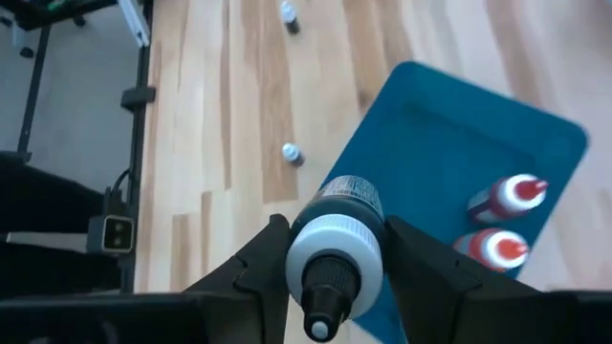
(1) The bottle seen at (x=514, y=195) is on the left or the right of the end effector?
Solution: Going by the photo, right.
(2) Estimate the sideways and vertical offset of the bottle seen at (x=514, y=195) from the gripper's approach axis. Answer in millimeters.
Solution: Move the gripper 151 millimeters to the right and 44 millimeters down.
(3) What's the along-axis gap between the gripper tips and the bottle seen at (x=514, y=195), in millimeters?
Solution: 123 millimeters along the approach axis.
